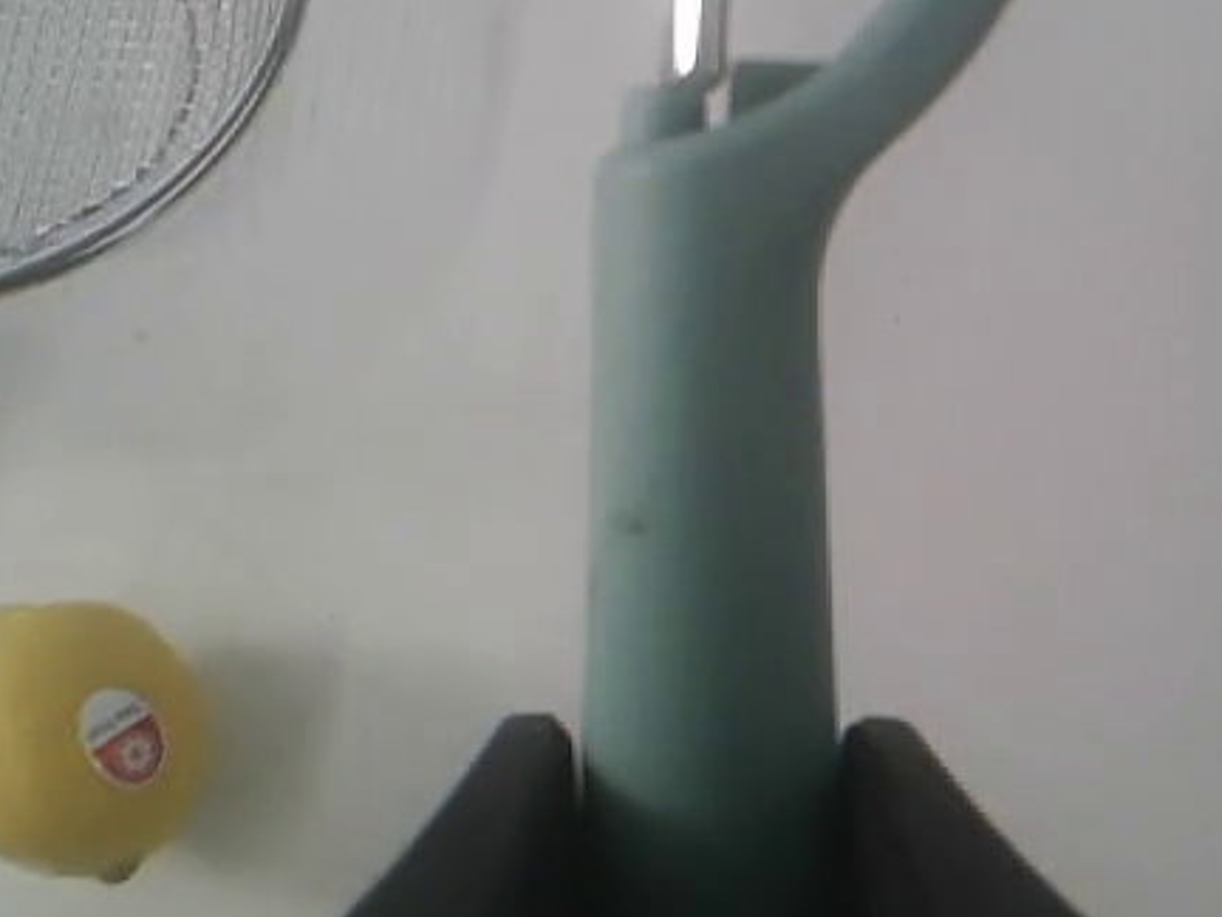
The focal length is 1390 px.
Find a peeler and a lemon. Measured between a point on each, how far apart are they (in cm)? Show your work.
Peeler: pixel (711, 522), depth: about 10.6 cm
Lemon: pixel (63, 734), depth: about 30.6 cm
Gap in the image plane: about 14.9 cm
Depth gap = 30.6 - 10.6 = 20.0 cm
Straight-line distance = sqrt(gap in the image plane^2 + depth gap^2) = sqrt(14.9^2 + 20.0^2) = 24.9 cm
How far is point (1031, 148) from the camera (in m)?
0.402
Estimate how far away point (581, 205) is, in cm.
39.8
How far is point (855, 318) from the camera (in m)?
0.389
